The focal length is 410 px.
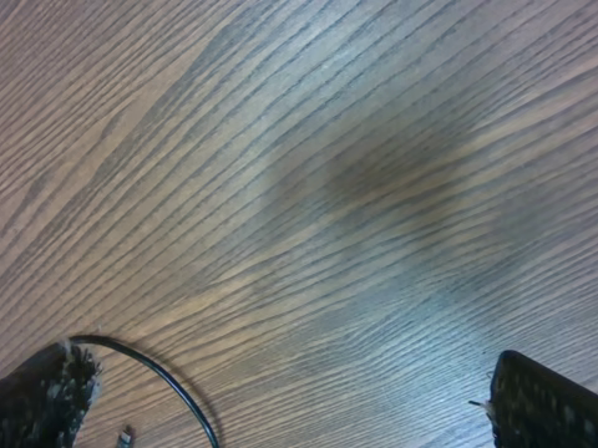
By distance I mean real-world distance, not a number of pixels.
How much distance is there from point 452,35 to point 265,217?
14.2cm

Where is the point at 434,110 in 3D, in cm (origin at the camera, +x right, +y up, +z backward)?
(7.3, 6.1, -21.6)

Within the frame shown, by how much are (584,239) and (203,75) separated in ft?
0.76

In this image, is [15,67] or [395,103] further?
[15,67]

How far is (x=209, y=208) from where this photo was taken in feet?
0.83

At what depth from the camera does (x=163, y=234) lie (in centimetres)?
26.2

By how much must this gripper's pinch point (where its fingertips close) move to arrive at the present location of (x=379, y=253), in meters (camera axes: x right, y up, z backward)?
(0.048, 0.017, -0.146)

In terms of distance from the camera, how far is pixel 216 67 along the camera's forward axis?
0.23 metres

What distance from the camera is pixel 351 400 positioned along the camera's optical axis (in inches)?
10.61

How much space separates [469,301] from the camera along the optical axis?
23.9cm

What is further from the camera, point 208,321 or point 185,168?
point 208,321

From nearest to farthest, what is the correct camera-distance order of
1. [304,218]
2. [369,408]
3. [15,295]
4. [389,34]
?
1. [389,34]
2. [304,218]
3. [369,408]
4. [15,295]

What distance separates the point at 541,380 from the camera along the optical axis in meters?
0.08

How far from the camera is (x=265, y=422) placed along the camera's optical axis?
286mm

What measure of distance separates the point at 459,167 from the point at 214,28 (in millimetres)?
156

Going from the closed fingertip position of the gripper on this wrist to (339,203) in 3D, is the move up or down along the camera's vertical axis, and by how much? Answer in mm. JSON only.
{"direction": "up", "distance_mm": 47}

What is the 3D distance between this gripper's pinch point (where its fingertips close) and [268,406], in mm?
210

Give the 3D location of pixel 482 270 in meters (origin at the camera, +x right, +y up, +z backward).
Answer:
(0.106, -0.027, -0.233)

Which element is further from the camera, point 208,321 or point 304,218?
point 208,321

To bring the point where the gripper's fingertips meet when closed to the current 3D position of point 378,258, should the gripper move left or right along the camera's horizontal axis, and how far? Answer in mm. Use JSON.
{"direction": "right", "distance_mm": 48}

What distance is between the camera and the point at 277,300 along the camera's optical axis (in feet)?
0.85

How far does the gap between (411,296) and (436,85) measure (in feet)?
0.40

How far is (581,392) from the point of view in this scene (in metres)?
0.07

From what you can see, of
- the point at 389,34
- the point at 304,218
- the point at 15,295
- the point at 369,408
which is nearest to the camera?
the point at 389,34

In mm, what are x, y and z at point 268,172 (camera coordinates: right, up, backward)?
(-18, 31, -240)

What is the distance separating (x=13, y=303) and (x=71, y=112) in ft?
0.51

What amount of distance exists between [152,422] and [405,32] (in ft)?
1.03
